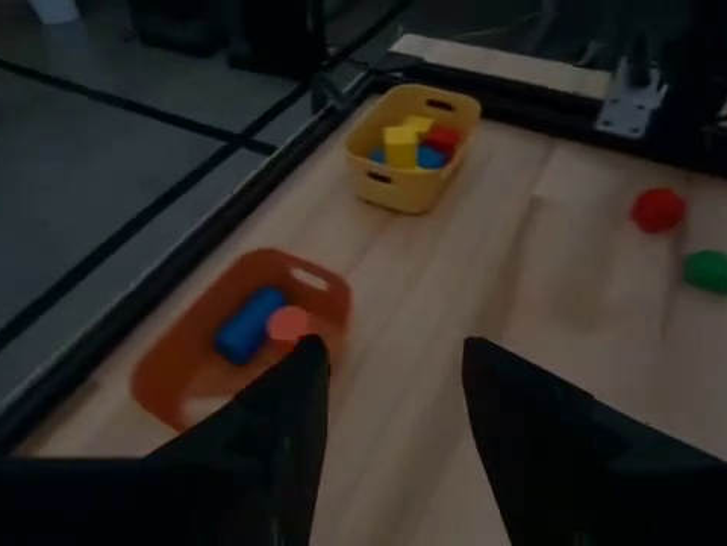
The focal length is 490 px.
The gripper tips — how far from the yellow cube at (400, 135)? roughly 16.0 inches
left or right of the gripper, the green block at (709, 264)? right
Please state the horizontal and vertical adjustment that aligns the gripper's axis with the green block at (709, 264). right by 11.5 inches; down by 3.0 inches
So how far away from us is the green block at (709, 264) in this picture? roughly 16.5 inches
